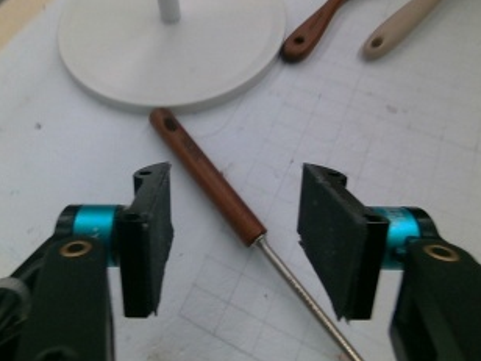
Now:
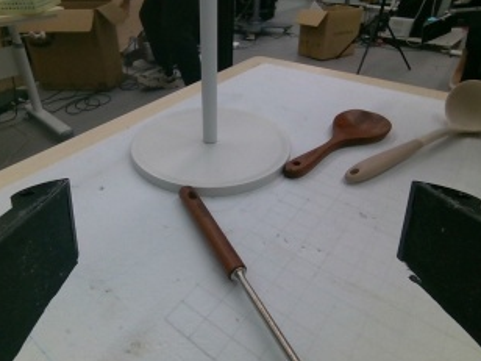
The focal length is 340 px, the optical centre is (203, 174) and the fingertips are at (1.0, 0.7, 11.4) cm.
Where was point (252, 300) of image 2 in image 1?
[279, 272]
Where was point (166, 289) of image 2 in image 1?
[170, 272]
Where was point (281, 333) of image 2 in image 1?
[319, 307]
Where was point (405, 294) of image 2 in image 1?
[453, 220]
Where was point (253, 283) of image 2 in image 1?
[276, 243]
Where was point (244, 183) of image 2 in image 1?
[234, 88]
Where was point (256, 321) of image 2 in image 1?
[288, 293]
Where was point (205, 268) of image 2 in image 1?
[211, 229]
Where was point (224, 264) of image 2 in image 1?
[238, 229]
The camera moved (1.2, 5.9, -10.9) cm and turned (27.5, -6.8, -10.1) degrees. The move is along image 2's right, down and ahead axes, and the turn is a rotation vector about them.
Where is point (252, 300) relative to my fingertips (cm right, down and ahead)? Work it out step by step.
Match in image 1: (279, 272)
Lens distortion: small
Without the rotation = (279, 272) rotated by (-27.5, 6.8, 10.1) degrees = (314, 530)
Disparity in y = 530 - 300 = 230 px
Pixels from centre = 530 - 174 = 356 px
Depth = (focal length * move down - pixels from centre * move ahead) / disparity = (340 * 5.9 - 356 * (-10.9)) / 230 = (2006 - (-3880.4)) / 230 = 5886.4 / 230 = 25.6 cm
Right of the camera = (x - centre x) * depth / focal length = (252 - 203) * 25.6 / 340 = 3.7 cm
Down from the camera = (y - centre y) * depth / focal length = (300 - 174) * 25.6 / 340 = 9.5 cm
Offset = (right, down, depth) - fingertips = (3.7, 9.5, 25.6) - (1.0, 0.7, 11.4) = (2.7, 8.8, 14.2) cm
Would closing now pinch that exact spot? no
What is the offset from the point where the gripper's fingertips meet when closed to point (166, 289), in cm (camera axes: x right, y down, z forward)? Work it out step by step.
Match in image 1: (170, 272)
Lens distortion: small
Without the rotation = (170, 272) rotated by (-27.5, 6.8, 10.1) degrees = (168, 487)
Disparity in y = 487 - 289 = 198 px
Pixels from centre = 487 - 174 = 313 px
Depth = (focal length * move down - pixels from centre * move ahead) / disparity = (340 * 5.9 - 313 * (-10.9)) / 198 = (2006 - (-3411.7)) / 198 = 5417.7 / 198 = 27.4 cm
Right of the camera = (x - centre x) * depth / focal length = (166 - 203) * 27.4 / 340 = -3.0 cm
Down from the camera = (y - centre y) * depth / focal length = (289 - 174) * 27.4 / 340 = 9.3 cm
Offset = (right, down, depth) - fingertips = (-3.0, 9.3, 27.4) - (1.0, 0.7, 11.4) = (-4.0, 8.6, 16.0) cm
Would closing now pinch that exact spot? no
